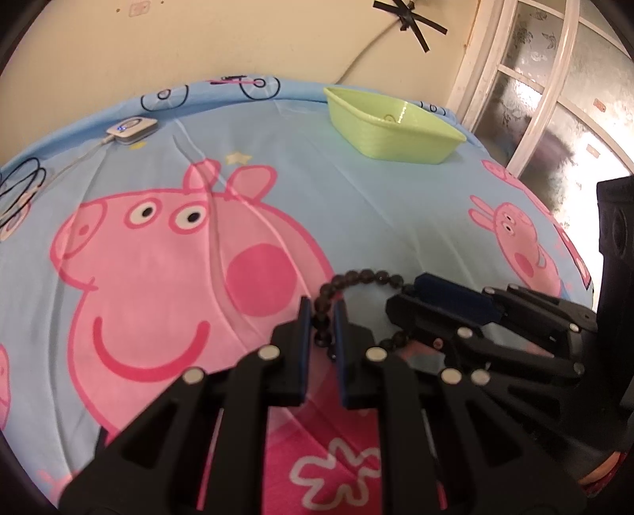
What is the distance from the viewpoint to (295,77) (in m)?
0.370

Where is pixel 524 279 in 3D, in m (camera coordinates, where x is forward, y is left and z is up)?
(0.180, -0.207, -0.027)

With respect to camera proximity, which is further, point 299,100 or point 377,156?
point 299,100

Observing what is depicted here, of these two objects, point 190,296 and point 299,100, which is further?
point 299,100

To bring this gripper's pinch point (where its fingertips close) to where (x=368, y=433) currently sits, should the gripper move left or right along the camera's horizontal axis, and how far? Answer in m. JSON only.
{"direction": "right", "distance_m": 0.024}

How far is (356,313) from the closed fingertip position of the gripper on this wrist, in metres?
0.021

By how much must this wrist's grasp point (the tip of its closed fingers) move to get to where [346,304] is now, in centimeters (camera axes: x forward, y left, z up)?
(0.6, -1.6, 0.5)

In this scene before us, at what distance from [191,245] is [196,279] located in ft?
0.091

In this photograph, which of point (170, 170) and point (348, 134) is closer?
point (170, 170)

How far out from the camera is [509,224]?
0.785 ft

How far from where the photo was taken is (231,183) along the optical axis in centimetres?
19.1

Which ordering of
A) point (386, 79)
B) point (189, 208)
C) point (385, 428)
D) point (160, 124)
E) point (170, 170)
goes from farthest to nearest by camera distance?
point (386, 79) > point (160, 124) > point (170, 170) > point (189, 208) > point (385, 428)

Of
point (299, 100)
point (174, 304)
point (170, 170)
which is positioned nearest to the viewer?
point (174, 304)

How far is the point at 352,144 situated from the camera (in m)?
0.284

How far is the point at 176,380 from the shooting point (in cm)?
6.1

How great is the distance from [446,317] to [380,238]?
0.289 feet

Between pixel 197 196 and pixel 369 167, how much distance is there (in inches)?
6.90

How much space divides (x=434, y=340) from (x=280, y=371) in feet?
0.234

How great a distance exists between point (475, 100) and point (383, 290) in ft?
2.354

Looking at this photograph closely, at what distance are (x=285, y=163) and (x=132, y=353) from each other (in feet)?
0.670

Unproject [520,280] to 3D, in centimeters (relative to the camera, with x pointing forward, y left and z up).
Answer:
(17.9, -19.7, -2.7)

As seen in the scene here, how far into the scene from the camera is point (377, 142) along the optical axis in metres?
0.249

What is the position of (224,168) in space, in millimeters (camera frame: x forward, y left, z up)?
(206, 87, 78)

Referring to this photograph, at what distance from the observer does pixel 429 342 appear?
0.101 metres

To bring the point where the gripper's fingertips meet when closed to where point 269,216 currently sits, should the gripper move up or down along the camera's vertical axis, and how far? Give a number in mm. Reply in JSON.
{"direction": "up", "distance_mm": 61}

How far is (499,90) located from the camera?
1.397 feet

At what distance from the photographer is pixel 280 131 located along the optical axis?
0.278 meters
